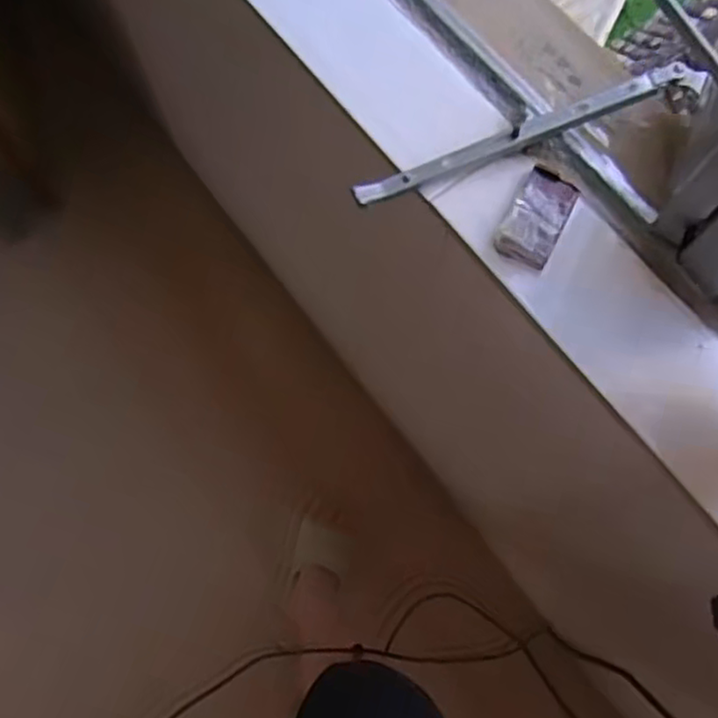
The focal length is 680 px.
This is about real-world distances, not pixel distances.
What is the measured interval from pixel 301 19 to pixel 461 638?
0.703 m

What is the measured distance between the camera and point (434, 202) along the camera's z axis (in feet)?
1.774

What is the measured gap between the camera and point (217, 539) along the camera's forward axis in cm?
144.2

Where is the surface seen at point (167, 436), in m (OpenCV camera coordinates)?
(-0.389, 0.158, 1.375)

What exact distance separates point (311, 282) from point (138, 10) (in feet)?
1.855

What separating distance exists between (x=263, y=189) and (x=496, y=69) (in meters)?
0.774

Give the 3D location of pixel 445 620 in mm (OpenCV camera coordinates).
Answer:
(109, 329, 853)

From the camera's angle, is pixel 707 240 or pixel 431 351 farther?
pixel 431 351

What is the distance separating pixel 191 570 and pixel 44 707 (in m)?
0.345

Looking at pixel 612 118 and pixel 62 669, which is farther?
pixel 62 669

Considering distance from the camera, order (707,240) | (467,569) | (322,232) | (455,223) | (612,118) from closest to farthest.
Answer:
(707,240)
(455,223)
(612,118)
(467,569)
(322,232)

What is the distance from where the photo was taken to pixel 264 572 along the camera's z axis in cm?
118.1

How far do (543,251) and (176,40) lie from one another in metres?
0.833

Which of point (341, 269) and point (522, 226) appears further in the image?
point (341, 269)

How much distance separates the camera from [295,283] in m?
1.417

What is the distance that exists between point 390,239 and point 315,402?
1.405 feet

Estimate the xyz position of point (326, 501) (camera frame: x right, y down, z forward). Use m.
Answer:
(-0.058, 0.251, 1.191)

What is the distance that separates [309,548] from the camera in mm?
1186

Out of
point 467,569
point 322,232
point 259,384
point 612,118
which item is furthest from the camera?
point 259,384

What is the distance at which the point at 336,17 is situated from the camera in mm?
607

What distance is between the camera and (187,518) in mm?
1413

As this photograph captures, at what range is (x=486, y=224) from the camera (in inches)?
20.80

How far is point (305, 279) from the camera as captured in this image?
1.392m
